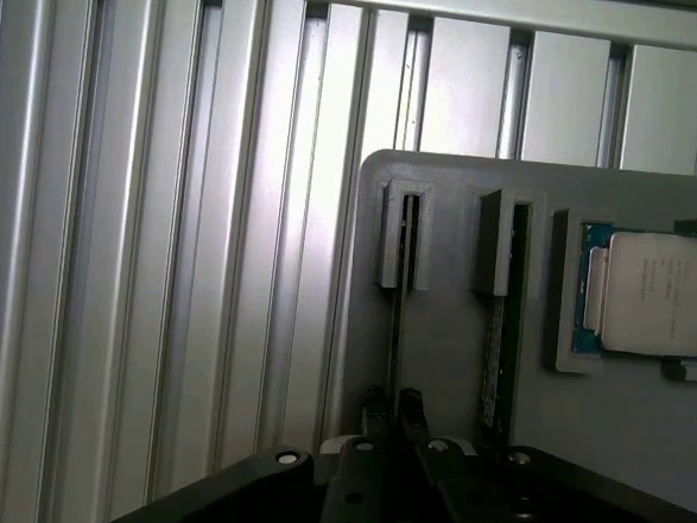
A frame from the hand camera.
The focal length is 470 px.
**how far away is the spot at (2, 149) from the tabletop seen at (152, 277)
(in meters) Just the number.**
0.075

**Need depth of the tabletop seen at (152, 277) from the camera. (in meters) Just the number.**
0.177

**i need the depth for the grey holder seen at (449, 325)
(in meters) Just the number.**
0.173

**Give me the depth of the processor chip seen at (657, 295). (in meters) Just the number.**
0.161

**Can you tell how far the ram seen at (397, 334) is from the camera? (in meters) Just the number.**
0.164

**From this vantage point, how far off is the spot at (279, 93)? (in meters) Just the number.**
0.179

